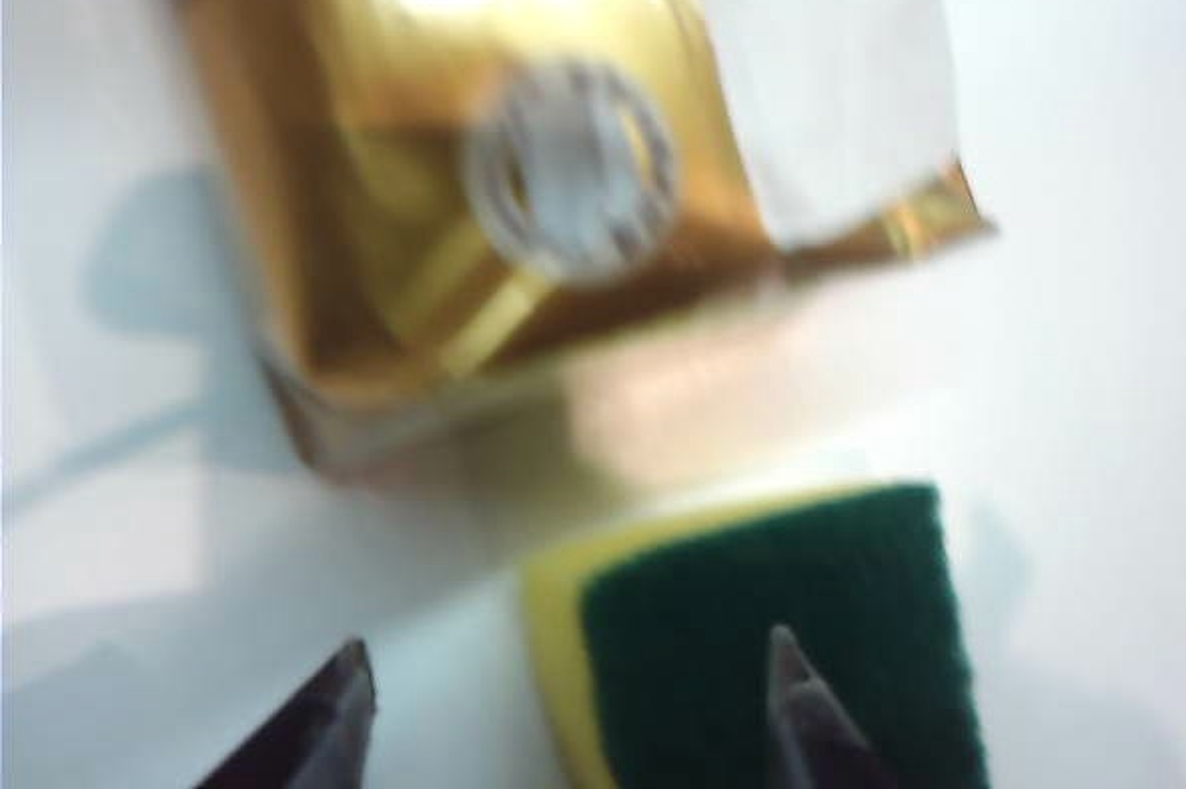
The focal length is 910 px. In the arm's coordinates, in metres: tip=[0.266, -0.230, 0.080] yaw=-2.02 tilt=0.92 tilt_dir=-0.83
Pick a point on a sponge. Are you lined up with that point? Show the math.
Sponge: at (652, 617)
Spot straight below the gripper: (440, 651)
Offset right in the picture ≈ 0.023 m
Offset up in the picture ≈ 0.005 m
Picture right, in the arm's axes = (cos(yaw), sin(yaw)) = (cos(-2.02), sin(-2.02)) = (-0.434, -0.901)
Picture up, in the arm's axes = (-sin(yaw), cos(yaw)) = (0.901, -0.434)
Move = offset right × picture right + offset up × picture up = 0.023 × (-0.434, -0.901) + 0.005 × (0.901, -0.434) = (-0.005, -0.023) m
Target = tip + move = (0.266, -0.230) + (-0.005, -0.023) = (0.261, -0.253) m
Distance to move = √((-0.005)² + (-0.023)²) = 0.024 m
Lined up (within 0.02 m)? 0.024 ≥ 0.02, so no
